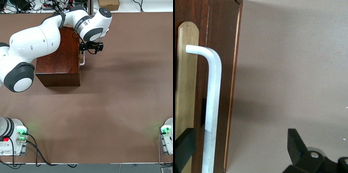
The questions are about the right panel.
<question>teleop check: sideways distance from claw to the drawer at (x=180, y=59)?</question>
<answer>0.052 m to the left</answer>
